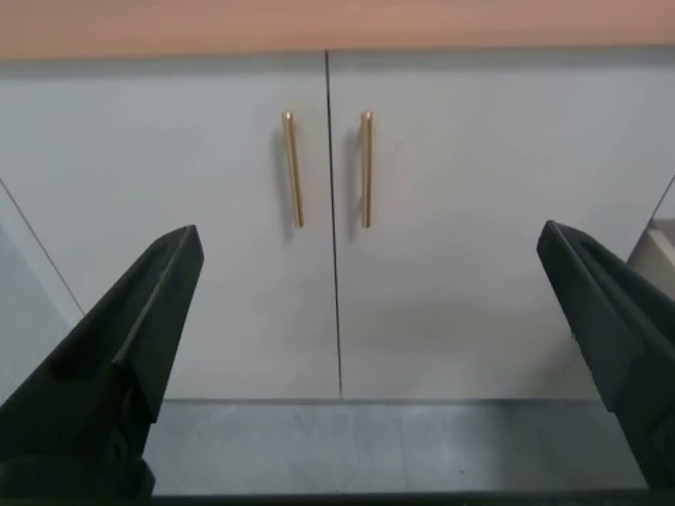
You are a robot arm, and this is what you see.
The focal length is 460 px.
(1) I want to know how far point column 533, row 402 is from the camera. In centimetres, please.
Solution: 103 cm
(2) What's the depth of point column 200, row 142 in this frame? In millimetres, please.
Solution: 520 mm
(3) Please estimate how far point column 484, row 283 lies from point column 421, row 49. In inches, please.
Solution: 15 in
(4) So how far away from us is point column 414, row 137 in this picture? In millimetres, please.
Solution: 514 mm
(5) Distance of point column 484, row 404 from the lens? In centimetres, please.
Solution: 103 cm
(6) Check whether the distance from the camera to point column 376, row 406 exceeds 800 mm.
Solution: Yes
